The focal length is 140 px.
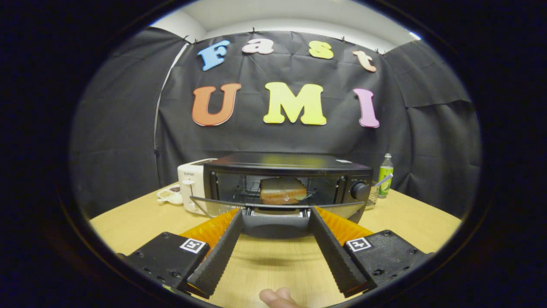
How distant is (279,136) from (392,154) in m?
0.762

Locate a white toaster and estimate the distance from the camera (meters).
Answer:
[190, 186], 0.298 meters

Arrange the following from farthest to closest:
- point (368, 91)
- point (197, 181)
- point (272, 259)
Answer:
1. point (368, 91)
2. point (197, 181)
3. point (272, 259)

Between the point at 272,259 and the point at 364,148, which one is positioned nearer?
the point at 272,259

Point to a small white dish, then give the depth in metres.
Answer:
(169,194), 0.381 metres

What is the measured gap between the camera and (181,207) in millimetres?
340

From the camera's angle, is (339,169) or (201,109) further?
(201,109)

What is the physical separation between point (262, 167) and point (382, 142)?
2.785 feet

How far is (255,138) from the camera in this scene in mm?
721

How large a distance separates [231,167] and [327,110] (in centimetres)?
70.0

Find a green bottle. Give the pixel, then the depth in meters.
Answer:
[384, 173], 0.413 meters

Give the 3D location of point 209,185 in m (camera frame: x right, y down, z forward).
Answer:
(-0.118, 0.067, 0.231)

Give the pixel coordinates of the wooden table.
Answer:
(135,221)

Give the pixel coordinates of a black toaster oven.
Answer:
[287,180]

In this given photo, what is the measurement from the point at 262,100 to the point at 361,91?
25.76 inches

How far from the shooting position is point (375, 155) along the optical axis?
0.688 meters

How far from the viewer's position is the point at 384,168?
1.354 feet

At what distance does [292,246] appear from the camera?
22.8 cm

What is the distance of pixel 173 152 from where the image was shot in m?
0.673

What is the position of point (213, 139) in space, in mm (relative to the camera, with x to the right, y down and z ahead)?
(-326, -90, 708)

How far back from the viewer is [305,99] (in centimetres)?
73.2

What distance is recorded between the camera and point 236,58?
28.68 inches
